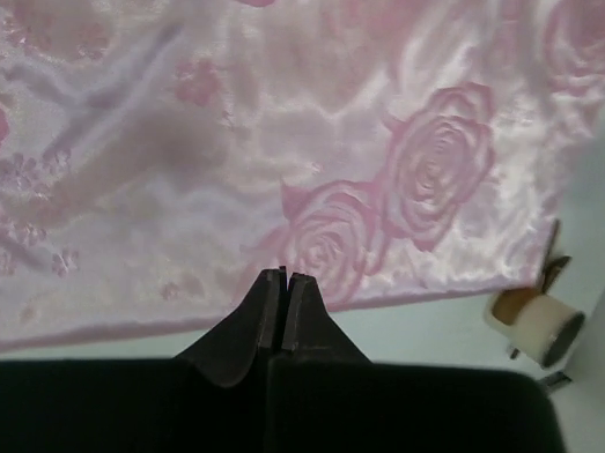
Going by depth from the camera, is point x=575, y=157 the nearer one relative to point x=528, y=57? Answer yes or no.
no
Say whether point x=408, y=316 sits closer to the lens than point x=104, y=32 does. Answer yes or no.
no
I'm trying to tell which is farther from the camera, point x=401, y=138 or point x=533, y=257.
point x=533, y=257
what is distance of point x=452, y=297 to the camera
46.6 cm
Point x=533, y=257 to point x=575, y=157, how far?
12.0 cm
